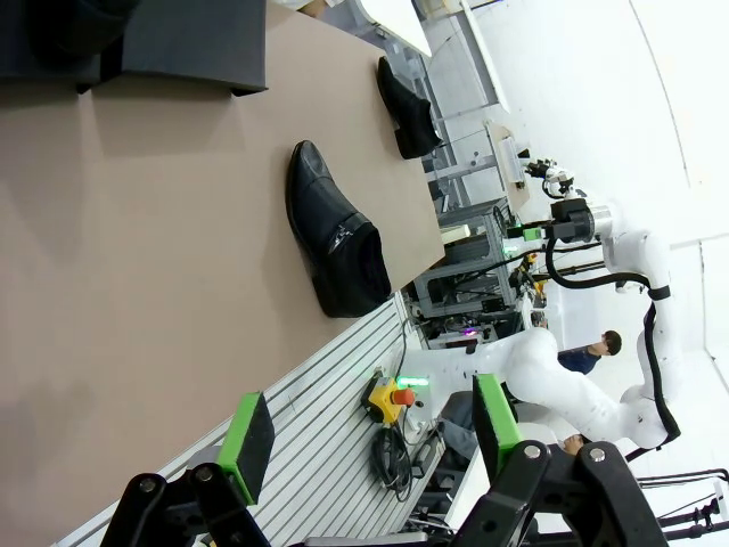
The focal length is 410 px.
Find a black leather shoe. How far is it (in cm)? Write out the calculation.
Position in the image: (340, 242)
Endpoints: (302, 141), (366, 312)
Size in the image = sqrt((366 - 302)^2 + (312 - 141)^2) = 183 px
Real size ≈ 26.9 cm
Distance = focal length * real size / size in the image = 410 * 26.9 / 183 = 60.3 cm
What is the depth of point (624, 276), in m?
0.750
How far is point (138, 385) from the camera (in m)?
0.344
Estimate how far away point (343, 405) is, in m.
0.841
